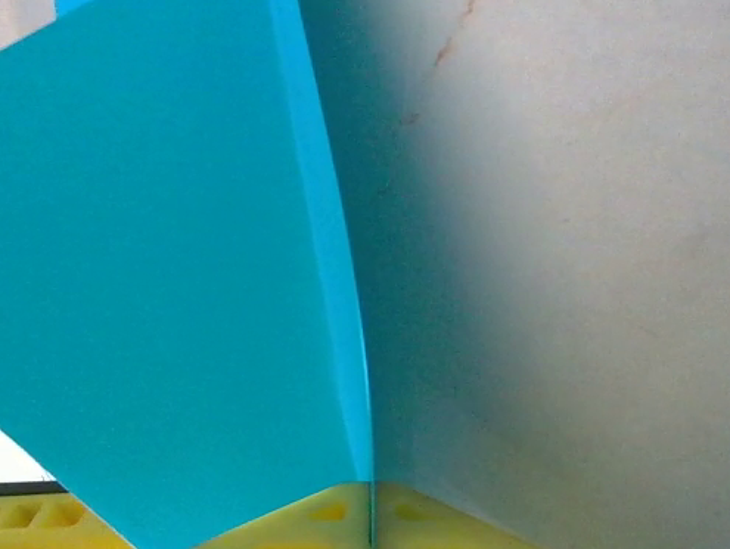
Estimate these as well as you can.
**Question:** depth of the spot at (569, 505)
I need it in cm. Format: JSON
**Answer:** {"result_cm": 8.0}

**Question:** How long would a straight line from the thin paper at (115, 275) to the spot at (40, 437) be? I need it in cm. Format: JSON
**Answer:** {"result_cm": 3.2}

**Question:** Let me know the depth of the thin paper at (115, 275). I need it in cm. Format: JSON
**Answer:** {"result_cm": 8.9}

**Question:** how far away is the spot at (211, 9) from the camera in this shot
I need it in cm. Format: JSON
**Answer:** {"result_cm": 7.9}

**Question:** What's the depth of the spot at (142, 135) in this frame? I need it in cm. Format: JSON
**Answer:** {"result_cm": 8.4}

